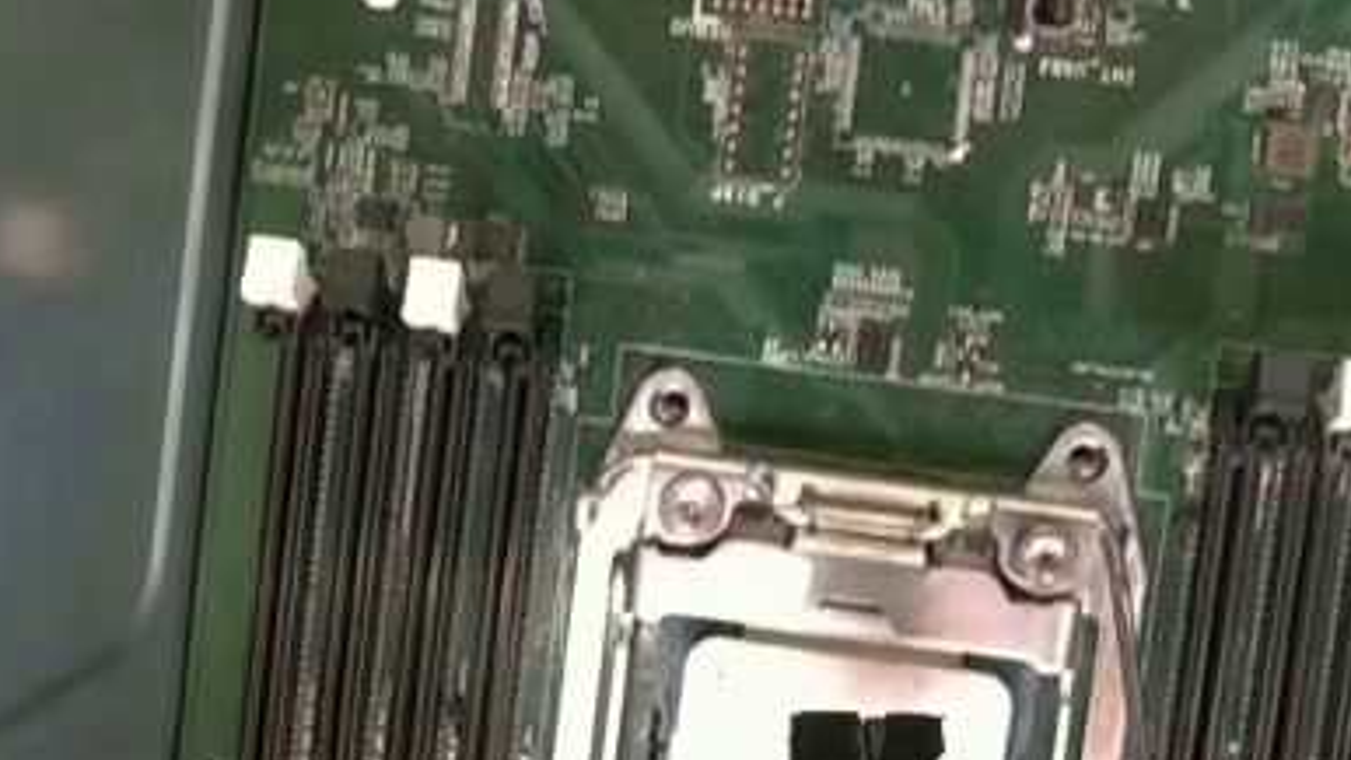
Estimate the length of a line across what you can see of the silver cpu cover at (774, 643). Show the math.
True span: about 7.6 cm
Edges: (567, 622), (1131, 681)
Span in pixels = sqrt((1131 - 567)^2 + (681 - 622)^2) = 567 px
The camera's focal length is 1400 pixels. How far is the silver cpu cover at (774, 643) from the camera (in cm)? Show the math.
Distance from the camera = focal length * true span / span in pixels = 1400 * 7.6 / 567 = 18.8 cm
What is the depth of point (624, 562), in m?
0.18
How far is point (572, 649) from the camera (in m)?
0.19
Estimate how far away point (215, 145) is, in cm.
18.4
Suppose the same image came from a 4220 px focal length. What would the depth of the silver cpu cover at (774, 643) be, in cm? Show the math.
Distance from the camera = focal length * true span / span in pixels = 4220 * 7.6 / 567 = 56.6 cm
